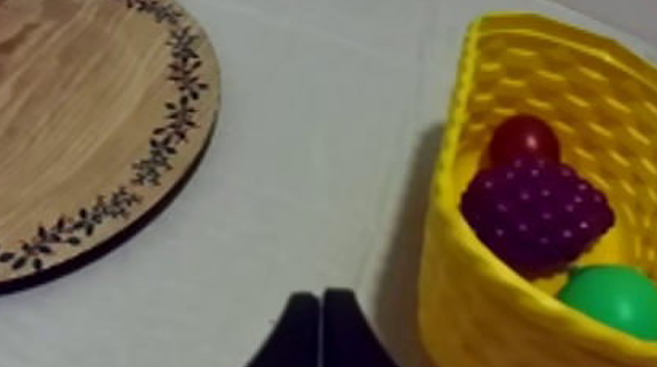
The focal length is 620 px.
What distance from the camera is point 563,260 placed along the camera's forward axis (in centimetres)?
30.8

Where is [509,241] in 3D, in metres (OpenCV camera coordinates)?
(0.093, 0.030, 0.311)

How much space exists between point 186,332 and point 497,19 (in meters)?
0.23

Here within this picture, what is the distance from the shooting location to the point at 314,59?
43.6 centimetres

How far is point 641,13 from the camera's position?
57.4 cm

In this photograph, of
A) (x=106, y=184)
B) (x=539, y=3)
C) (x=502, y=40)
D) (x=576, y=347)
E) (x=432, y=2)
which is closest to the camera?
(x=576, y=347)

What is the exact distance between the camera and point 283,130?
15.03 inches

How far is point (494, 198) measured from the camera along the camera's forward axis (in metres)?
0.32

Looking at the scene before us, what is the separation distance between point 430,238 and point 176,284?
126 mm

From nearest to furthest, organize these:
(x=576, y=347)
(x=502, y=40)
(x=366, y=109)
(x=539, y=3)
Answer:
(x=576, y=347) → (x=502, y=40) → (x=366, y=109) → (x=539, y=3)

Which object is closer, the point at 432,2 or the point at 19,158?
the point at 19,158

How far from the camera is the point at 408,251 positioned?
1.112ft

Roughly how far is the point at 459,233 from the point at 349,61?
0.818 feet

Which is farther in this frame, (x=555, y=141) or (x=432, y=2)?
(x=432, y=2)

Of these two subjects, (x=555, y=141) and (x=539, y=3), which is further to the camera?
(x=539, y=3)

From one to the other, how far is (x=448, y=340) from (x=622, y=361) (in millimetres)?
81

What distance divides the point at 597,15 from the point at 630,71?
0.28 metres

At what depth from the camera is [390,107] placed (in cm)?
41.7

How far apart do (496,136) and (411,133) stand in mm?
57

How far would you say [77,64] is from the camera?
37.9 cm

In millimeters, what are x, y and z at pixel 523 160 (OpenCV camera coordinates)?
(110, -13, 339)

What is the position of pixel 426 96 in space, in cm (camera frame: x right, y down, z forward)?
(6.9, -6.2, 43.4)

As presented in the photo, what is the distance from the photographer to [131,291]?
11.27 inches
